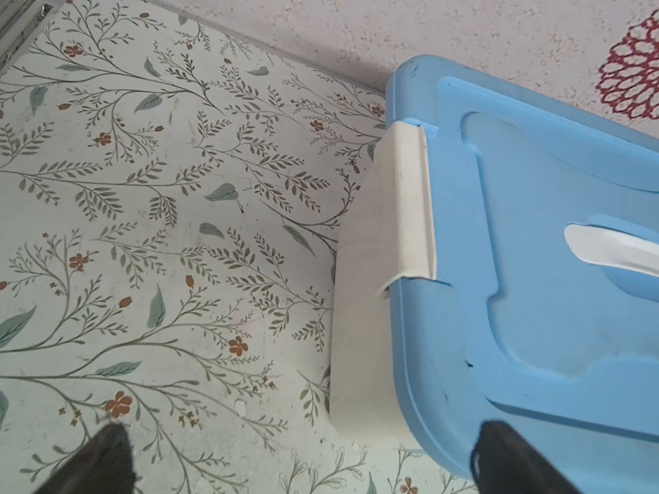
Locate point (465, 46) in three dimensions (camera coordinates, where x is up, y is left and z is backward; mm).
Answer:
(233, -167, -512)

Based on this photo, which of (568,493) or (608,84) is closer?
(568,493)

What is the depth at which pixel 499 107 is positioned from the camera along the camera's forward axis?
295 millimetres

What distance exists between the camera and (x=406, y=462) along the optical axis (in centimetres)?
35.5

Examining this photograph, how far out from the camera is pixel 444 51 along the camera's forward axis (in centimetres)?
51.9

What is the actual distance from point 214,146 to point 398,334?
0.29 metres

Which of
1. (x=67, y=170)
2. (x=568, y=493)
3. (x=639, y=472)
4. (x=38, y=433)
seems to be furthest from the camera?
(x=67, y=170)

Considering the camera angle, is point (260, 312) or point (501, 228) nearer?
point (501, 228)

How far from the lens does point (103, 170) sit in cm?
36.1

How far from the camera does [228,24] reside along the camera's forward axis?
0.52 metres

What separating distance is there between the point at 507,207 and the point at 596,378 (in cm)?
9.1

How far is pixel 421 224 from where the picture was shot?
0.22 m

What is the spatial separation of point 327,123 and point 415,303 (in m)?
0.33

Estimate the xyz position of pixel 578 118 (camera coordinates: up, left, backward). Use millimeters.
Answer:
(91, -185, -318)

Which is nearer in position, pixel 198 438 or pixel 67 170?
pixel 198 438

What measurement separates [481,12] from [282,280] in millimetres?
368

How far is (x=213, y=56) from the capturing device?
1.518ft

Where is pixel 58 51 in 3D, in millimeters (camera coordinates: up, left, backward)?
(181, 269, -393)

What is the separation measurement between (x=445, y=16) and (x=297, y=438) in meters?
0.45

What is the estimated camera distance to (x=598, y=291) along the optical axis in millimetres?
248

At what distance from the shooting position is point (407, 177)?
0.23m

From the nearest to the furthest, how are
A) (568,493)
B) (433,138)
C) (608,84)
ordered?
1. (568,493)
2. (433,138)
3. (608,84)

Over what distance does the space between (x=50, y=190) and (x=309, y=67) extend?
1.037ft
